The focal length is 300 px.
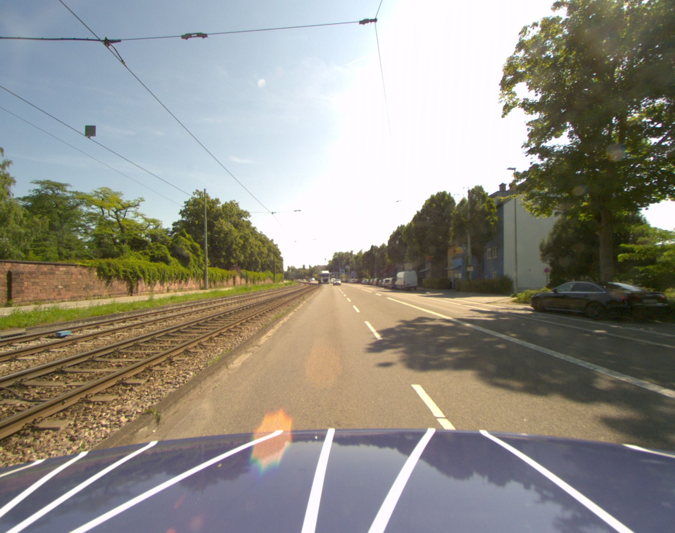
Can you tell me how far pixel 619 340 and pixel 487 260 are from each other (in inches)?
1134

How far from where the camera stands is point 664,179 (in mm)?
12815

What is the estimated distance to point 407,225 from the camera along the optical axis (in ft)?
180

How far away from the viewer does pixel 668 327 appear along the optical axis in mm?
10130

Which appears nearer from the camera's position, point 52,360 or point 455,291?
point 52,360

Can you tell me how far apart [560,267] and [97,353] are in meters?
25.6

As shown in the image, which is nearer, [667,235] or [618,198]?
[618,198]

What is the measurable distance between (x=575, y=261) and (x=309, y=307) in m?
17.5

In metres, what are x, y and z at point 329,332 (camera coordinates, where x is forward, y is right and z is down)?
(8.79, -0.25, 2.00)

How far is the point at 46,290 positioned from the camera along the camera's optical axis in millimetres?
14549

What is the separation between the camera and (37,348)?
282 inches

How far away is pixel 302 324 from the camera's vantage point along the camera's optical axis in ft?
34.1

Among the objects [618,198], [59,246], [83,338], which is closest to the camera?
[83,338]

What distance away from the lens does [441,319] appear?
1113cm

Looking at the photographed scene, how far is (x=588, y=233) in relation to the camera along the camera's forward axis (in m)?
18.9

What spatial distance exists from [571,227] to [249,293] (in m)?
26.8

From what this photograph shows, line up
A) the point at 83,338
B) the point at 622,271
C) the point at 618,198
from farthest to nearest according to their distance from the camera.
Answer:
the point at 622,271, the point at 618,198, the point at 83,338

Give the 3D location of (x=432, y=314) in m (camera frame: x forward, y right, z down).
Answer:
(12.72, 4.08, 2.07)

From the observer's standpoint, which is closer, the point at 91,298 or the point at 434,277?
the point at 91,298

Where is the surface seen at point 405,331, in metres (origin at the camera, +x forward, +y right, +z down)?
(8.89, 2.04, 1.96)

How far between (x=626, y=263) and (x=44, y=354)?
26427 mm

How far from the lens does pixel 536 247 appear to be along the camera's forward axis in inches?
1226

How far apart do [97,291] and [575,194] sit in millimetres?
26090
